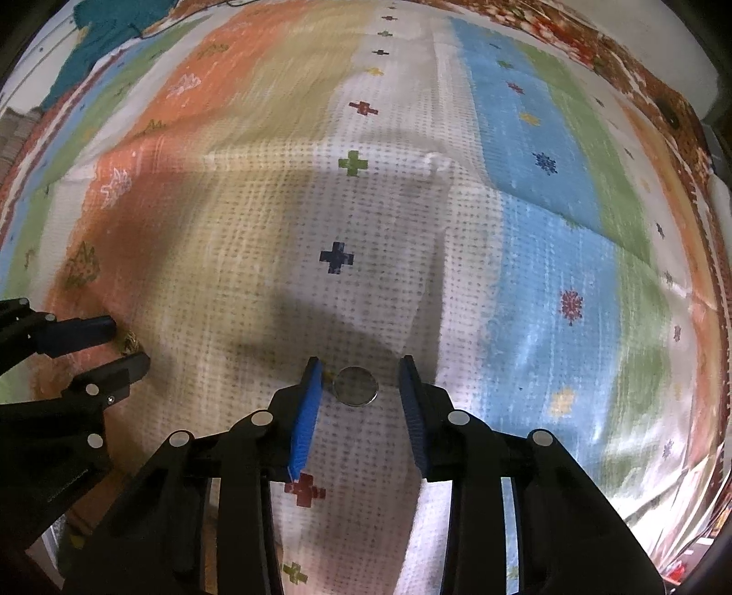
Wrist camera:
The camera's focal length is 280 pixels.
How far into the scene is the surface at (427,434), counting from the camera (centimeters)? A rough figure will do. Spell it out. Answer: Seven centimetres.
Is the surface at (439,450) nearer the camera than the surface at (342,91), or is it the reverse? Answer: The surface at (439,450).
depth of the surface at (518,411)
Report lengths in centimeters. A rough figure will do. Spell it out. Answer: Twelve centimetres.
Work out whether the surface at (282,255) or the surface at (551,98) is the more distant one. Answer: The surface at (551,98).
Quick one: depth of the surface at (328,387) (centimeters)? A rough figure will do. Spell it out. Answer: Twelve centimetres.
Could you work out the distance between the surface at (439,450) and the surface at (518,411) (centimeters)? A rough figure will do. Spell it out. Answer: Eight centimetres.
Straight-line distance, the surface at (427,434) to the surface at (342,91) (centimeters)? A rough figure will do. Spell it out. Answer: Twenty-two centimetres.
